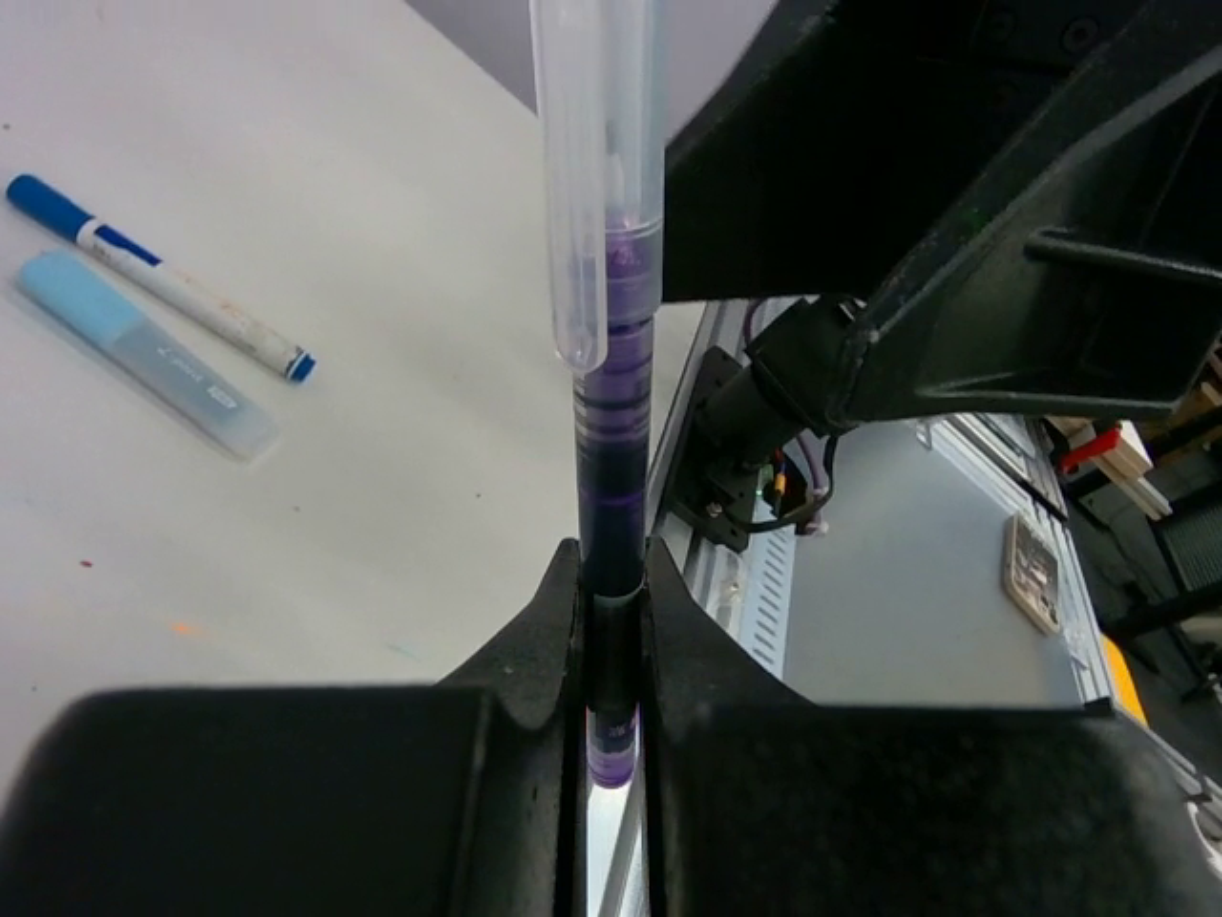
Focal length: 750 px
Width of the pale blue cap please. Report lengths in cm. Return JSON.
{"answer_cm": 2.4}
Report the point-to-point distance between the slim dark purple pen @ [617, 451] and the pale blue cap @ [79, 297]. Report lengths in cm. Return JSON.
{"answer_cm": 32.3}
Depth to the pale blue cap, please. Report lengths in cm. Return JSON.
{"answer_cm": 31.3}
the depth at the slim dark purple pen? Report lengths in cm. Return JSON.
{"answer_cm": 9.6}
